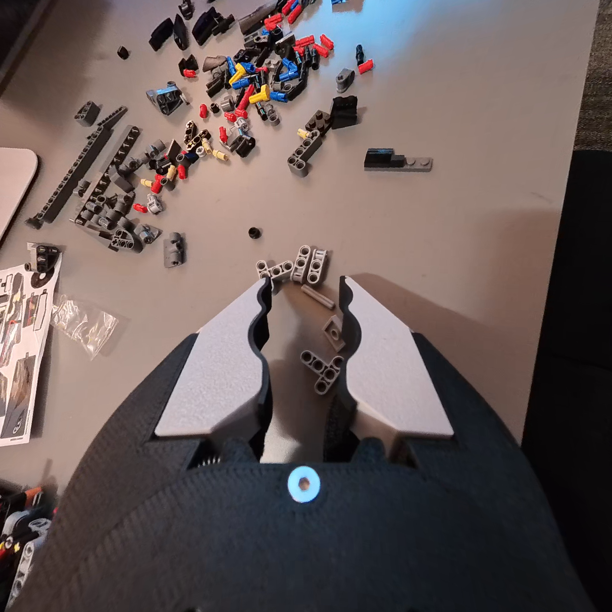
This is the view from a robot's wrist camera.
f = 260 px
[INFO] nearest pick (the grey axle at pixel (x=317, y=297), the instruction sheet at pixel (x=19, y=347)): the grey axle
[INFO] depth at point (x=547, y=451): 115mm
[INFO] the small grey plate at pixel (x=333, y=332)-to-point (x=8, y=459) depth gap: 37mm
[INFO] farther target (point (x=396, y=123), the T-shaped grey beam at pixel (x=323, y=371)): point (x=396, y=123)
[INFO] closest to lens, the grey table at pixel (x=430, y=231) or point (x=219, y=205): the grey table at pixel (x=430, y=231)
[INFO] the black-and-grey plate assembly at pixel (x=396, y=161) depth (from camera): 158mm
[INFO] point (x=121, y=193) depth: 224mm
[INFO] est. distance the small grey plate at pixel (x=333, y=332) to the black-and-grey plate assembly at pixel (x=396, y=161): 112mm
